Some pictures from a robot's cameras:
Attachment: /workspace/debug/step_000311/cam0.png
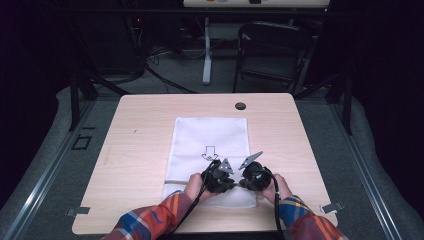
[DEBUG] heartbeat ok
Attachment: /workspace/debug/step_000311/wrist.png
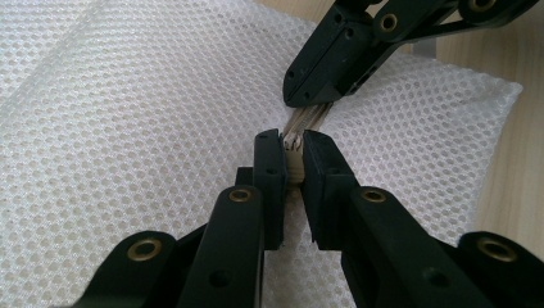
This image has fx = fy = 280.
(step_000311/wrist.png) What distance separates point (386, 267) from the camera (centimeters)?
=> About 4.6 centimeters
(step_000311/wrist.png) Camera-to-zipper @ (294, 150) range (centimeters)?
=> About 10.1 centimeters
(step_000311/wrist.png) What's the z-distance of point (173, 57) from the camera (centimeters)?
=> About 12.6 centimeters
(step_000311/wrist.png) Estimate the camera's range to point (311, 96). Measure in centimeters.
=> About 10.4 centimeters
